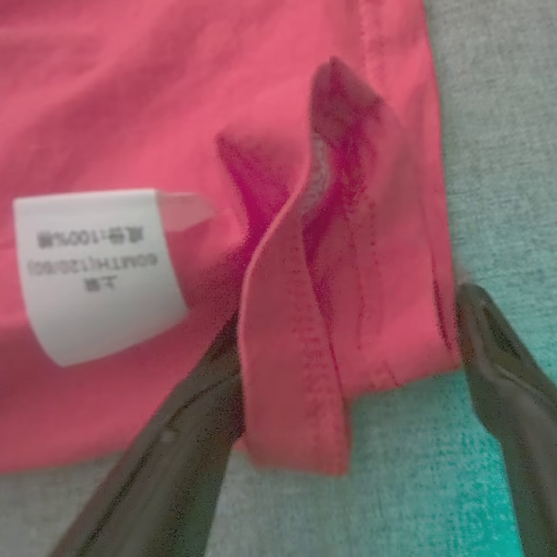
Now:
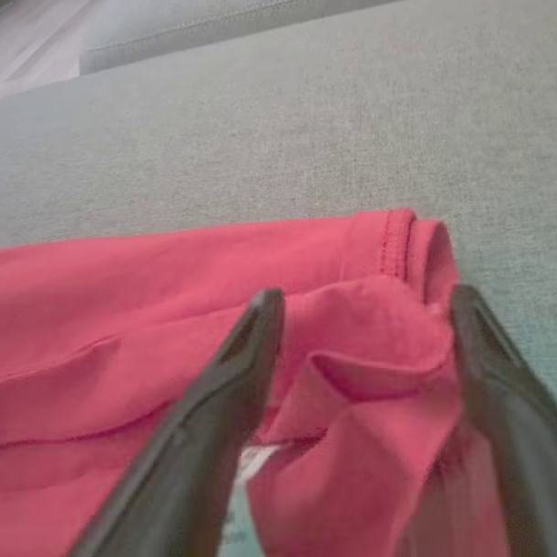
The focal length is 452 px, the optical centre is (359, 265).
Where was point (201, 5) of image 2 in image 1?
out of view
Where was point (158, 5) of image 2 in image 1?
out of view
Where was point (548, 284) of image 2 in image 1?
out of view
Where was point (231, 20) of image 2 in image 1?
out of view
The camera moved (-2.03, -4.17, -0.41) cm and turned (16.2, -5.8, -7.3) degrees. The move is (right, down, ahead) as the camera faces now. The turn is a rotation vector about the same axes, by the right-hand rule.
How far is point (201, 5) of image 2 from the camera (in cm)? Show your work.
Match in image 1: out of view, so can't triangulate
Depth ~ 51.0 cm
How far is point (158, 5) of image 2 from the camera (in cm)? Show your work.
Match in image 1: out of view, so can't triangulate
Depth ~ 52.8 cm
